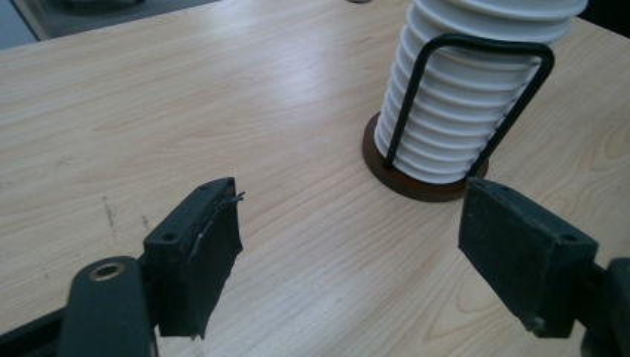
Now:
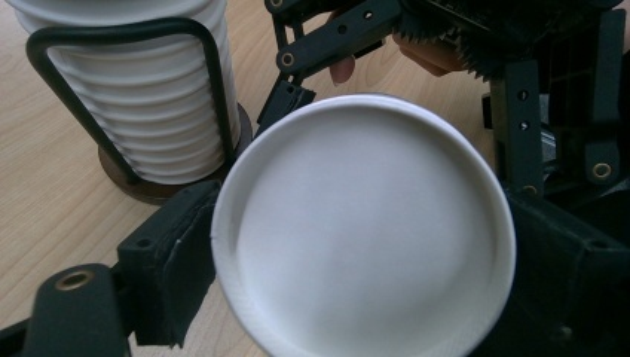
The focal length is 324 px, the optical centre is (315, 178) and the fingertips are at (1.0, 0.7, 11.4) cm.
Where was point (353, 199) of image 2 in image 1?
out of view
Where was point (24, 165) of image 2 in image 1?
[308, 131]
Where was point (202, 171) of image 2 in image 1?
[444, 178]
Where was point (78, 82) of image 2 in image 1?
[422, 77]
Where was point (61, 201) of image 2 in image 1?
[327, 164]
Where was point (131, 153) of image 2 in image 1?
[407, 141]
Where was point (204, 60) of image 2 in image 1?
[526, 83]
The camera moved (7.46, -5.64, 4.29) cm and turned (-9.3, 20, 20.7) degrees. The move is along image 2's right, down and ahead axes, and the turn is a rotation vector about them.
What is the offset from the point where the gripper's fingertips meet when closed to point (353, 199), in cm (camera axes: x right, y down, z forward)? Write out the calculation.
Same point in image 1: out of view, so can't triangulate
Depth ≈ 7.4 cm
Right of the camera = (x − centre x) × depth ÷ focal length = (353 − 315) × 7.4 ÷ 324 = 0.9 cm
Down from the camera = (y − centre y) × depth ÷ focal length = (199 − 178) × 7.4 ÷ 324 = 0.5 cm
From the fingertips = (right, down, depth) − fingertips = (0.9, 0.5, 7.4) − (1.0, 0.7, 11.4) = (-0.1, -0.2, -4.0) cm
Between the fingers? maybe
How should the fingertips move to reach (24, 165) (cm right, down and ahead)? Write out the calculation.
Same point in image 1: (308, 131)
Lens distortion: small
Without the rotation = (308, 131) rotated by (9.3, -20, -20.7) degrees = (160, 98)
Parallax in x = 160 − 24 = 136 px
Pixels from centre = 160 − 315 = -155 px
Depth = (focal length × move right − pixels from centre × move ahead) ÷ parallax = (324 × 7.46 − (-155) × 4.29) ÷ 136 = (2417.04 − (-664.95)) ÷ 136 = 3081.99 ÷ 136 = 22.7 cm
Right of the camera ≈ -20.7 cm
Down from the camera ≈ -0.9 cm
From the fingertips = (right, down, depth) − fingertips = (-20.7, -0.9, 22.7) − (1.0, 0.7, 11.4) = (-21.7, -1.6, 11.3) cm
Between the fingers? no
